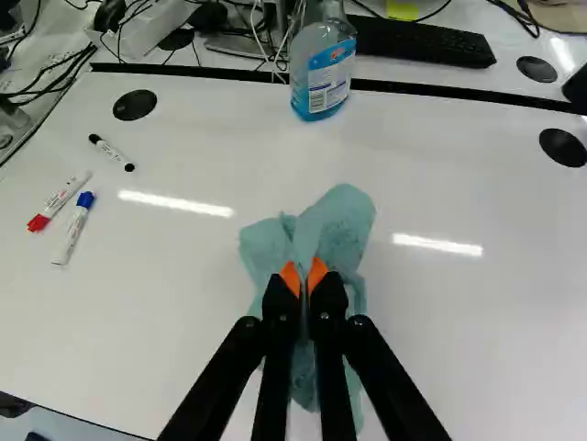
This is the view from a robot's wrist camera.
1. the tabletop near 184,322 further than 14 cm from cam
Yep.
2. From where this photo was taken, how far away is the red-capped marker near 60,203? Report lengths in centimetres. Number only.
35.2
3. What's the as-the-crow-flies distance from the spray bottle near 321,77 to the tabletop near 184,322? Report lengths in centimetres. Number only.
41.0
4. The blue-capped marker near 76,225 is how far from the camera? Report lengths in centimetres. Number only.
33.6
